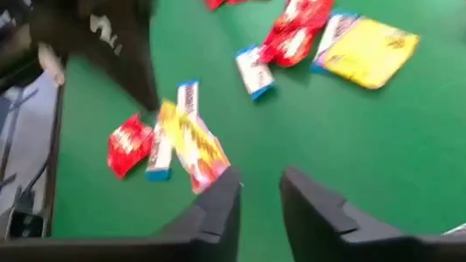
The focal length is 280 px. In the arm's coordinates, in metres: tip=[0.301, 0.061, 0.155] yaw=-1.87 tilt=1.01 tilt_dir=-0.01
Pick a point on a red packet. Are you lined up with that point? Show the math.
Red packet: pixel (131, 138)
Going straight down, the gripper lands at: (330, 252)
Gap right in the image ~ -0.230 m
Gap up in the image ~ 0.156 m
Image right, in the arm's axes = (cos(yaw), sin(yaw)) = (cos(-1.87), sin(-1.87)) = (-0.295, -0.956)
Image up, in the arm's axes = (-sin(yaw), cos(yaw)) = (0.956, -0.295)
Move = gap right * image right + gap up * image up = -0.230 * (-0.295, -0.956) + 0.156 * (0.956, -0.295) = (0.217, 0.174) m
Goal = tip + move = (0.301, 0.061) + (0.217, 0.174) = (0.518, 0.235) m
Length of the move = sqrt(0.217**2 + 0.174**2) = 0.278 m
Lined up (within 0.02 m)? 0.278 >= 0.02, so no
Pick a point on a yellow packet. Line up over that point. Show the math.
Yellow packet: pixel (366, 48)
Going straight down, the gripper lands at: (330, 252)
Gap right in the image ~ 0.076 m
Gap up in the image ~ 0.201 m
Image right, in the arm's axes = (cos(yaw), sin(yaw)) = (cos(-1.87), sin(-1.87)) = (-0.295, -0.956)
Image up, in the arm's axes = (-sin(yaw), cos(yaw)) = (0.956, -0.295)
Move = gap right * image right + gap up * image up = 0.076 * (-0.295, -0.956) + 0.201 * (0.956, -0.295) = (0.170, -0.132) m
Goal = tip + move = (0.301, 0.061) + (0.170, -0.132) = (0.471, -0.071) m
Length of the move = sqrt(0.170**2 + (-0.132)**2) = 0.215 m
Lined up already (within 0.02 m)? 0.215 >= 0.02, so no
